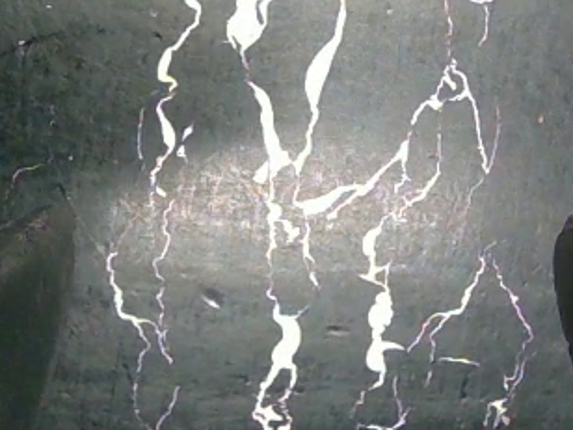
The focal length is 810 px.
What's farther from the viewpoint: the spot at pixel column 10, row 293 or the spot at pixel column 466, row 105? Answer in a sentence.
Between the spot at pixel column 10, row 293 and the spot at pixel column 466, row 105, the one lying at greater depth is the spot at pixel column 466, row 105.
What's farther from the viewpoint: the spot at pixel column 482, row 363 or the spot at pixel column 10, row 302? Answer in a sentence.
Between the spot at pixel column 482, row 363 and the spot at pixel column 10, row 302, the one lying at greater depth is the spot at pixel column 482, row 363.
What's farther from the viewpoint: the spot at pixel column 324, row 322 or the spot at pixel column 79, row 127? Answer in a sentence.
Between the spot at pixel column 324, row 322 and the spot at pixel column 79, row 127, the one lying at greater depth is the spot at pixel column 324, row 322.
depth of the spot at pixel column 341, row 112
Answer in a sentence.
From the viewpoint of this photo, the spot at pixel column 341, row 112 is 0.257 m away.
